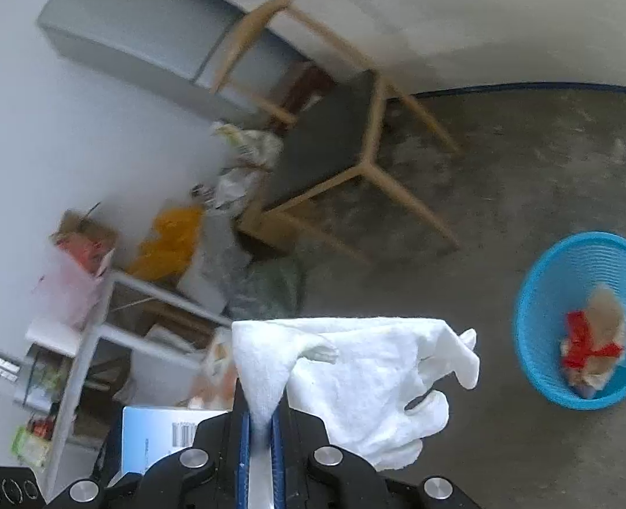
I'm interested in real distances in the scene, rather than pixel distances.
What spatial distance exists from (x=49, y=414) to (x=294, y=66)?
1704 mm

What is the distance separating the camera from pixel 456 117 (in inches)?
43.22

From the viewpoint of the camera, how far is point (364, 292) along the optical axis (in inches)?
44.31

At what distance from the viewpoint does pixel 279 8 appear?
2.276 ft

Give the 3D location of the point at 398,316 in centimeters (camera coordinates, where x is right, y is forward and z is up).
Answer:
(24.0, 96.5, -16.6)

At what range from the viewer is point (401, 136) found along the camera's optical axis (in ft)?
4.306

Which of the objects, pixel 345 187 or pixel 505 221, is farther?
pixel 345 187

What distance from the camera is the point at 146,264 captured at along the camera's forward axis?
5.688 ft

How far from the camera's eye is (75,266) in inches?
36.79

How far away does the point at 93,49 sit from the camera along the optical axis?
132.3 cm

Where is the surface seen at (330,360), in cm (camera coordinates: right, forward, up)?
(0.6, 12.1, -3.7)

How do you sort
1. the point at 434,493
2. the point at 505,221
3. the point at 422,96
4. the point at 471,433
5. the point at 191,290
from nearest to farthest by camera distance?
the point at 434,493
the point at 471,433
the point at 505,221
the point at 422,96
the point at 191,290

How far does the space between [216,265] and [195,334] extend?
409mm

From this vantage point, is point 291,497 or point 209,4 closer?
point 291,497

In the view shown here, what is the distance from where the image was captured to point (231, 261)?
146.4cm

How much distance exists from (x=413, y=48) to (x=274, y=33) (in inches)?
27.92

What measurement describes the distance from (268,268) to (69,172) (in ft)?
4.772

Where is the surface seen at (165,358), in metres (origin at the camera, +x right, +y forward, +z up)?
(-0.465, 1.024, -0.324)

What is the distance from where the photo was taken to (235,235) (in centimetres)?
152.5

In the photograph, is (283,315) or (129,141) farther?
(129,141)

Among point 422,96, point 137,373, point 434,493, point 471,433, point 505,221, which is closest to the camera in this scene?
point 434,493

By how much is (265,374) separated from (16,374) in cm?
143.8

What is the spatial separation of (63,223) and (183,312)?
1015 millimetres
